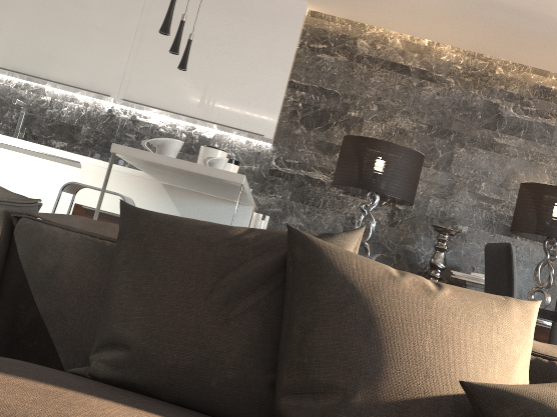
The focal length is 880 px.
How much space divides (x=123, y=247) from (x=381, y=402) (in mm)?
566

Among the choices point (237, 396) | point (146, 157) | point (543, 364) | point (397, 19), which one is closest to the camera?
point (237, 396)

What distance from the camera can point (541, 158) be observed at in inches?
259

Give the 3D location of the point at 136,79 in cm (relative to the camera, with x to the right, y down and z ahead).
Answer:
(-101, -92, 624)

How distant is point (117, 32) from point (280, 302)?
5.04 meters

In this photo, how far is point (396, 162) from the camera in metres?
5.97

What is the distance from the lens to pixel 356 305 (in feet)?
4.80

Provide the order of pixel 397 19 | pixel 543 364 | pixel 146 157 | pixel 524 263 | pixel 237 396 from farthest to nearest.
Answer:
pixel 524 263 > pixel 397 19 > pixel 146 157 > pixel 543 364 > pixel 237 396

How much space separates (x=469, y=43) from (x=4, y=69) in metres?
3.33

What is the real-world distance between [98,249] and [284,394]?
1.79 feet

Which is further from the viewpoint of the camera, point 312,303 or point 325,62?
point 325,62

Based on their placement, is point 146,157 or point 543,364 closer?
point 543,364

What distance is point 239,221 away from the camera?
5.85 meters

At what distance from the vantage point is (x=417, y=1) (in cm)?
561

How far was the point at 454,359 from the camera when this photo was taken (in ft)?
4.72

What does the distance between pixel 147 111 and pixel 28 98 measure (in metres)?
0.90

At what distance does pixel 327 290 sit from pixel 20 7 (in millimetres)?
5386

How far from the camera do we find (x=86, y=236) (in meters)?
1.78

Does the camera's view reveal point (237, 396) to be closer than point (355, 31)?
Yes

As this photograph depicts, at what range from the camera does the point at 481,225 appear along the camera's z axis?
6.56 metres

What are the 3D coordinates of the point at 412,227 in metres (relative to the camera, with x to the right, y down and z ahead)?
(0.99, 0.14, 6.56)

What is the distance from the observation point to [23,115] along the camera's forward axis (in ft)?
20.8

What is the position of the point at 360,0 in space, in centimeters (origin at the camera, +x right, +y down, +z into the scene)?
(56, -142, 590)
